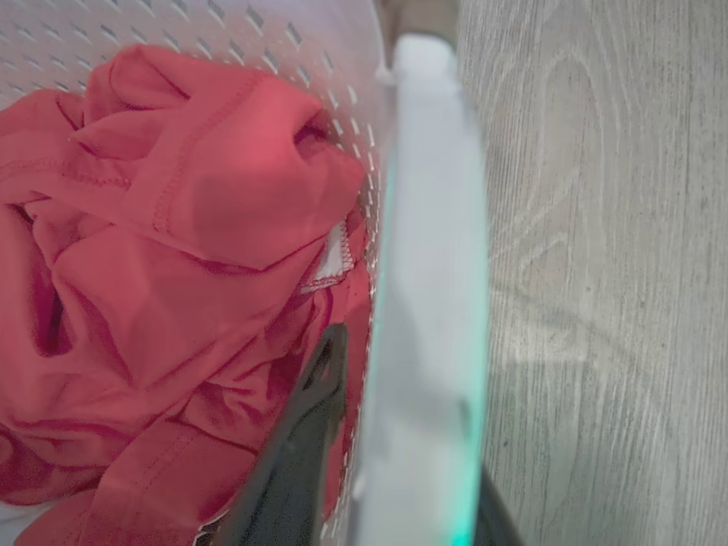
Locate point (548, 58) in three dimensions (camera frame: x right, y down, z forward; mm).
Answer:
(110, -128, 219)

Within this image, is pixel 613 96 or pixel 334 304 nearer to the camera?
pixel 334 304

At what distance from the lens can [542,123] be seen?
217mm

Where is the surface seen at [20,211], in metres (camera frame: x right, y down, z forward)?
(-0.147, -0.026, 0.156)

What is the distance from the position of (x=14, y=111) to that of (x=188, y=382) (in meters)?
0.139

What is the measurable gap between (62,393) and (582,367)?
0.250 meters

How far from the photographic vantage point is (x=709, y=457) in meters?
0.196

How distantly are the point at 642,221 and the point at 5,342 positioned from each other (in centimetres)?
31.4

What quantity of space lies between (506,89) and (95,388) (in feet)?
0.849

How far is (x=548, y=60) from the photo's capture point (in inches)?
8.63

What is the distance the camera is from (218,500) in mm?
149

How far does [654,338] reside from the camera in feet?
0.667

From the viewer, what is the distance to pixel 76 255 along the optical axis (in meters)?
0.142

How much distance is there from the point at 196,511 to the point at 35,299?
0.107 m

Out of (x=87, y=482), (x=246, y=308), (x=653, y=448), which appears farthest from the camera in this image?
(x=653, y=448)

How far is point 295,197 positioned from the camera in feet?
0.406

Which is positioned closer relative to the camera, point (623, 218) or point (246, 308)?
point (246, 308)

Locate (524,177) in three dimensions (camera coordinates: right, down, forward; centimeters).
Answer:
(9.2, -5.6, 21.6)

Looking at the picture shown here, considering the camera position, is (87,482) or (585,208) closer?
(87,482)

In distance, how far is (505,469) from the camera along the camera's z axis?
206 millimetres

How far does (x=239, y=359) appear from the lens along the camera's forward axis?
15.5cm

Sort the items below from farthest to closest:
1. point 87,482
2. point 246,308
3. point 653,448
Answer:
1. point 653,448
2. point 87,482
3. point 246,308

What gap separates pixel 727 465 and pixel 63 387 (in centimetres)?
32.8
